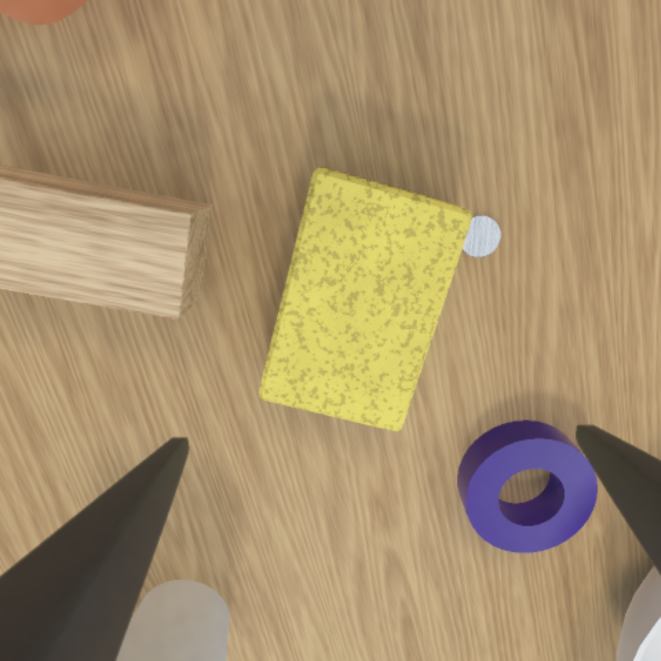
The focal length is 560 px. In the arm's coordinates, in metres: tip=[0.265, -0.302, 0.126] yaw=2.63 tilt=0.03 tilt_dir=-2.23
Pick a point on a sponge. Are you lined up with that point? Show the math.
Sponge: pixel (362, 299)
Going straight down, the gripper lands at: (360, 318)
Error right in the picture ≈ 0.001 m
Error up in the picture ≈ 0.008 m
Picture right, in the arm's axes = (cos(yaw), sin(yaw)) = (cos(2.63), sin(2.63)) = (-0.872, 0.490)
Picture up, in the arm's axes = (-sin(yaw), cos(yaw)) = (-0.490, -0.872)
Move = error right × picture right + error up × picture up = 0.001 × (-0.872, 0.490) + 0.008 × (-0.490, -0.872) = (-0.005, -0.006) m
New position = tip + move = (0.265, -0.302) + (-0.005, -0.006) = (0.260, -0.308) m
Length of the move = √((-0.005)² + (-0.006)²) = 0.008 m
Lined up (within 0.02 m)? 0.008 < 0.02, so yes
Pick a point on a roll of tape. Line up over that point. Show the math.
Roll of tape: pixel (534, 514)
Going straight down, the gripper lands at: (360, 318)
Error right in the picture ≈ 0.087 m
Error up in the picture ≈ -0.112 m
Picture right, in the arm's axes = (cos(yaw), sin(yaw)) = (cos(2.63), sin(2.63)) = (-0.872, 0.490)
Picture up, in the arm's axes = (-sin(yaw), cos(yaw)) = (-0.490, -0.872)
Move = error right × picture right + error up × picture up = 0.087 × (-0.872, 0.490) + (-0.112) × (-0.490, -0.872) = (-0.021, 0.140) m
New position = tip + move = (0.265, -0.302) + (-0.021, 0.140) = (0.244, -0.162) m
Length of the move = √((-0.021)² + 0.140²) = 0.142 m
Lined up to begin with (within 0.02 m)? 0.142 ≥ 0.02, so no
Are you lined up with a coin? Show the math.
Coin: pixel (482, 237)
Going straight down, the gripper lands at: (360, 318)
Error right in the picture ≈ 0.057 m
Error up in the picture ≈ 0.026 m
Picture right, in the arm's axes = (cos(yaw), sin(yaw)) = (cos(2.63), sin(2.63)) = (-0.872, 0.490)
Picture up, in the arm's axes = (-sin(yaw), cos(yaw)) = (-0.490, -0.872)
Move = error right × picture right + error up × picture up = 0.057 × (-0.872, 0.490) + 0.026 × (-0.490, -0.872) = (-0.062, 0.005) m
New position = tip + move = (0.265, -0.302) + (-0.062, 0.005) = (0.203, -0.297) m
Length of the move = √((-0.062)² + 0.005²) = 0.062 m
Lined up (within 0.02 m)? 0.062 ≥ 0.02, so no
